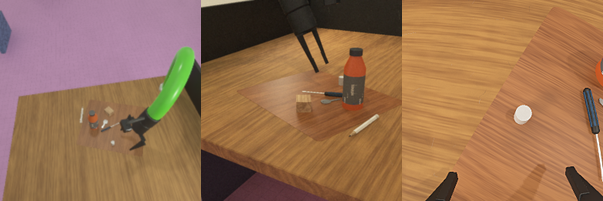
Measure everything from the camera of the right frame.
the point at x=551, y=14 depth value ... 26.3 centimetres.
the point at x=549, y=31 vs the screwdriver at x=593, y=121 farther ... The point at x=549, y=31.
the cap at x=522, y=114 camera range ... 19.5 centimetres.
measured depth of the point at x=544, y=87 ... 22.9 centimetres.
